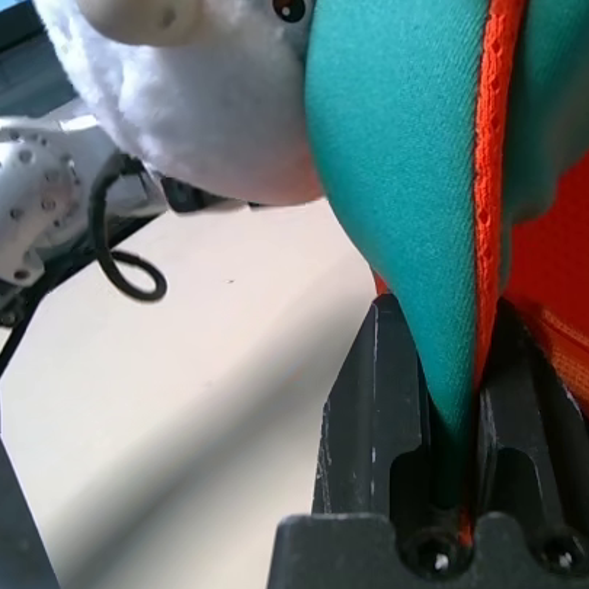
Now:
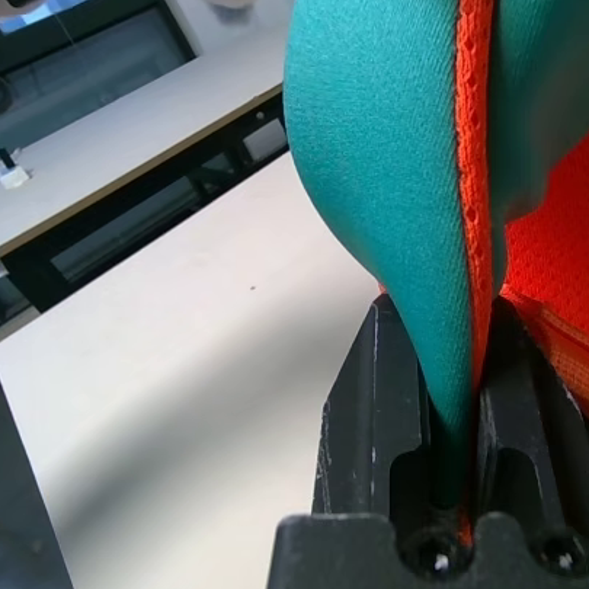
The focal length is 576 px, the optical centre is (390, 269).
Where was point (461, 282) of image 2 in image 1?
moved
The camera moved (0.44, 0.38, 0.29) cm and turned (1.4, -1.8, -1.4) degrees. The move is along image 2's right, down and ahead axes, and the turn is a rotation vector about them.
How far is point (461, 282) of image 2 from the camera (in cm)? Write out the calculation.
In image 1: it moved, so can't triangulate
Depth ≈ 8.4 cm
